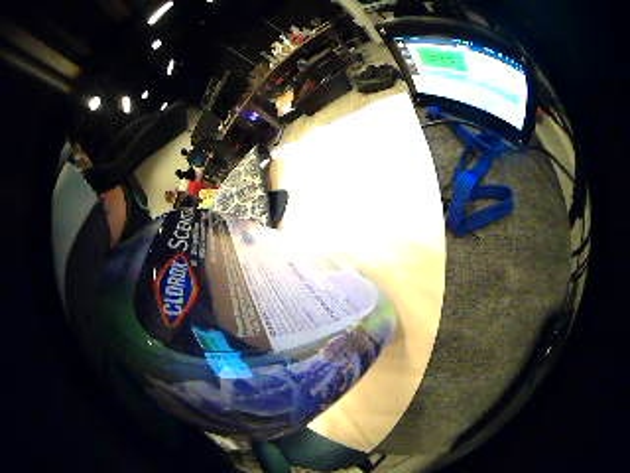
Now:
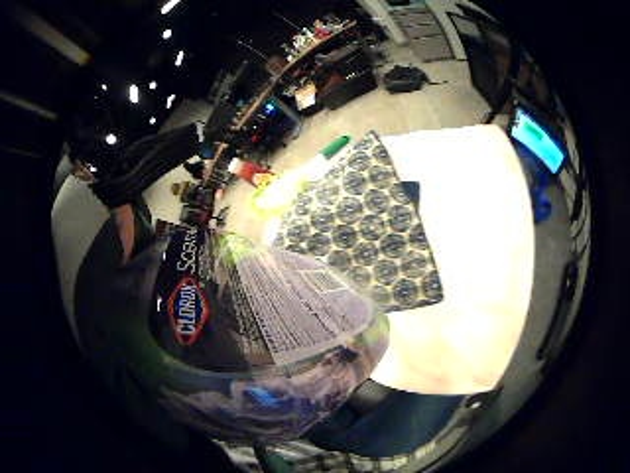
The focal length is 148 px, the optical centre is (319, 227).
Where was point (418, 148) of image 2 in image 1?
[301, 149]
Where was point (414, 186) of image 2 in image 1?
[282, 192]
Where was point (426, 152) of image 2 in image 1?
[305, 151]
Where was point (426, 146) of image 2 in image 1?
[308, 144]
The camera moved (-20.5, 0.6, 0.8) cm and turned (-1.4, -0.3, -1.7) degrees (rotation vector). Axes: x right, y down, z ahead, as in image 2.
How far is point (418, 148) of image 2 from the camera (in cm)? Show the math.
Same point in image 1: (301, 149)
Lens distortion: too large to triangulate
Estimated depth ≈ 21.9 cm
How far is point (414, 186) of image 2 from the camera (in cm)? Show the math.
Same point in image 1: (282, 192)
Lens distortion: too large to triangulate
Estimated depth ≈ 20.9 cm
